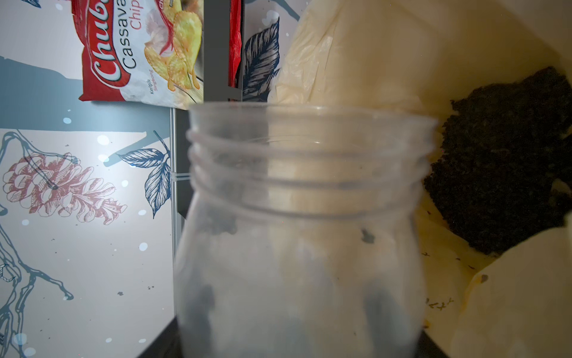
How far are the spot at pixel (428,61) and the spot at pixel (161,197) from each other? I need it in centimeters. -> 48.8
In this picture, how far from the camera is the spot at pixel (428,61)? I need it in centimeters. -> 20.1
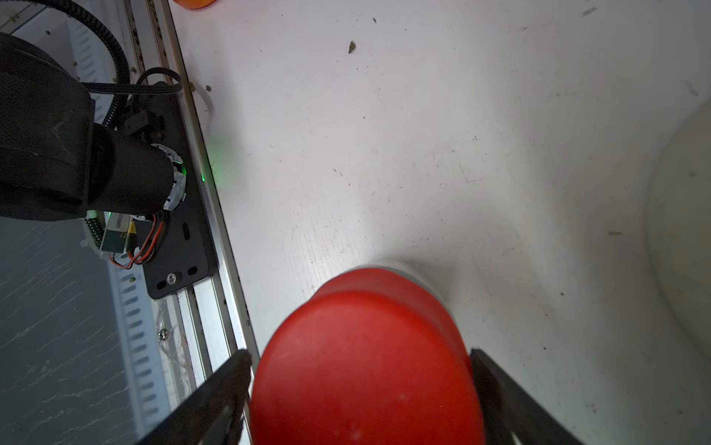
How far are the spot at pixel (76,312) and the spot at pixel (426,331) from each other? I need it in centimeters. -> 36.9
In this picture, how far from the camera is the spot at pixel (62,281)? I need it in centimeters. -> 26.5
